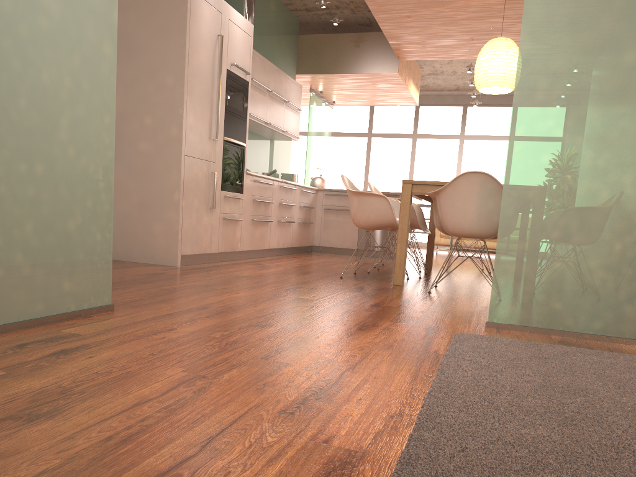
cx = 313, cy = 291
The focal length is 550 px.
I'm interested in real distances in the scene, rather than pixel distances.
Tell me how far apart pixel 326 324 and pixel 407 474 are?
4.90 feet

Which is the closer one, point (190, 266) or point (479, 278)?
point (190, 266)

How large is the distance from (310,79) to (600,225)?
692cm

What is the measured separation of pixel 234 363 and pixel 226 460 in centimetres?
70

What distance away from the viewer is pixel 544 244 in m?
2.58

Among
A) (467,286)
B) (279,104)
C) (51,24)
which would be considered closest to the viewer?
(51,24)

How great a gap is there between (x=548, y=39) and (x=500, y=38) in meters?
2.75

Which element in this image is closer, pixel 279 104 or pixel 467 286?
pixel 467 286

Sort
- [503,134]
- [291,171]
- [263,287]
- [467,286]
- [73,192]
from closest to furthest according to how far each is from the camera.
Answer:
[73,192] < [263,287] < [467,286] < [503,134] < [291,171]

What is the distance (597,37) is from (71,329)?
2.53 metres

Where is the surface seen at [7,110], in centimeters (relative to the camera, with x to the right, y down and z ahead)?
(-102, -60, 183)

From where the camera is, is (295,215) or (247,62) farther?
(295,215)

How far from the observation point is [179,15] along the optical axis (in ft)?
14.0

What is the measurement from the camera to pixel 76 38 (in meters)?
2.08

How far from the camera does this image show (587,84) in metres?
2.46

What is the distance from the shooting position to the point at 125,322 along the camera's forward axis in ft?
7.28

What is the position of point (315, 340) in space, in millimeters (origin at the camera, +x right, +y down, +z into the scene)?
(4, 190, 2129)

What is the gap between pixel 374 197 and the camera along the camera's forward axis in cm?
434

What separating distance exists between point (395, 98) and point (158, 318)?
8.16 meters

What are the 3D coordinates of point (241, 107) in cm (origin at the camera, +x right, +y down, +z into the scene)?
(-70, -176, 526)

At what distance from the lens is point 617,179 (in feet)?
8.07

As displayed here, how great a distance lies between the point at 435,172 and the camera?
39.7 feet

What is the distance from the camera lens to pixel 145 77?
4.40m
